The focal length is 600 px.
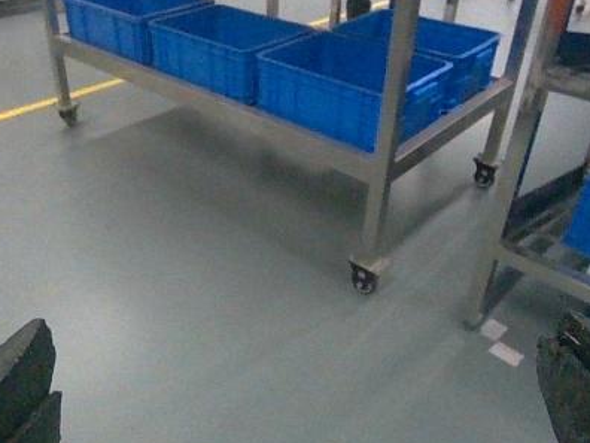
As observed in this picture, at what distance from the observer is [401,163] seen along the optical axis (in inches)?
59.46

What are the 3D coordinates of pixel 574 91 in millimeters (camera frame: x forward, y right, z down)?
(1172, 530, -249)

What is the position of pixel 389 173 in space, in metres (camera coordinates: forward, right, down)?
(1.471, 0.226, -0.117)

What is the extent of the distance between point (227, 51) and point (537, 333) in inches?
43.92

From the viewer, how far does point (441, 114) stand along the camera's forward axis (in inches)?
68.30

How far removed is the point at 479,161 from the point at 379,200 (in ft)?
2.641

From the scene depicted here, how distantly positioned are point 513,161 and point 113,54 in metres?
1.403

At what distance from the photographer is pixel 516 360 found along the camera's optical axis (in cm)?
150.0

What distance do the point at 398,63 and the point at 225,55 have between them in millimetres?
592

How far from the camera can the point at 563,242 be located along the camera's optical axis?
1441 mm

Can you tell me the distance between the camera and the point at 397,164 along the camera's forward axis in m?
1.492

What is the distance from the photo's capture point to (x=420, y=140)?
1586 millimetres

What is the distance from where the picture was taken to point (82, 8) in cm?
206.8

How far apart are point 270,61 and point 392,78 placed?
1.349 feet

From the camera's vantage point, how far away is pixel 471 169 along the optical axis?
228.4 cm

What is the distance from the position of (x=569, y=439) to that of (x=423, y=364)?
1425mm

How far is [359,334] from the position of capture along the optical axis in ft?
5.053

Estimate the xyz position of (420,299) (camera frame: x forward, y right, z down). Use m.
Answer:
(1.667, 0.337, 0.208)
